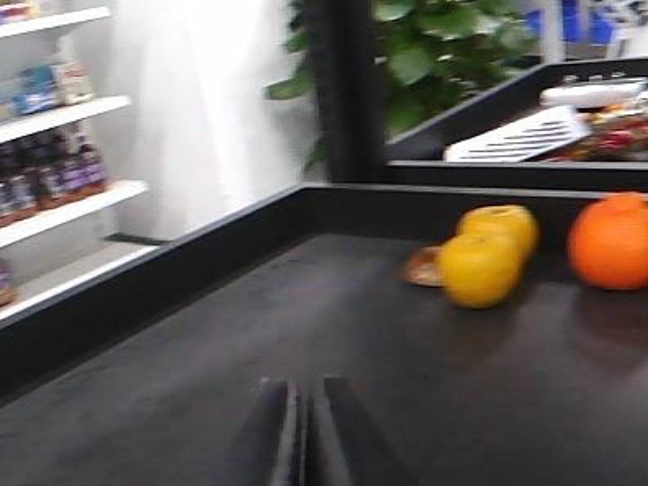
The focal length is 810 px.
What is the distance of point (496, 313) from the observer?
2.737ft

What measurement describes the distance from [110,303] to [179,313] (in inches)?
3.46

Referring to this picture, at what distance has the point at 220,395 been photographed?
2.472ft

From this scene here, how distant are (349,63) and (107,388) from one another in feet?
1.85

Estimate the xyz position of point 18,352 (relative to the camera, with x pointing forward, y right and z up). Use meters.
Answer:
(0.829, -0.315, -0.113)

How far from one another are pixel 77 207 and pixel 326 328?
2.06 m

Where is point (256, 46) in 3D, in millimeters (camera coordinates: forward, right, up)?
(2866, -244, 697)

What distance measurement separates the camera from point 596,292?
844mm

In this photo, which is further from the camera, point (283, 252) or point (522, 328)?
point (283, 252)

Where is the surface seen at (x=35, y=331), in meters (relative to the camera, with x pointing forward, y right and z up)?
(0.844, -0.303, -0.093)

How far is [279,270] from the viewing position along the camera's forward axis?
1.04 metres

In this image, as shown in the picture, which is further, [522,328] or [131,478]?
[522,328]

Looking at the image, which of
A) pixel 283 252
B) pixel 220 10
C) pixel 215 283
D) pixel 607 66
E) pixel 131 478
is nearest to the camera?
pixel 131 478

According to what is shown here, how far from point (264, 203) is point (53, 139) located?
1968mm

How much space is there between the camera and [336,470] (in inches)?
3.56

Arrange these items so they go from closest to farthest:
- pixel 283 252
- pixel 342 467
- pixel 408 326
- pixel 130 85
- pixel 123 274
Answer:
pixel 342 467 < pixel 408 326 < pixel 123 274 < pixel 283 252 < pixel 130 85

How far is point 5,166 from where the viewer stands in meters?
2.71

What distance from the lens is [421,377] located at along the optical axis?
0.73 meters

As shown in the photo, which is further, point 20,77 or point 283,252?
point 20,77

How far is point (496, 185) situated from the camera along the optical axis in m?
1.09

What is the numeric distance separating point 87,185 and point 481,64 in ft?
4.63

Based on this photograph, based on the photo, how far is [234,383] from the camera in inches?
30.45

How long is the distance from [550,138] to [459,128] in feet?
0.74
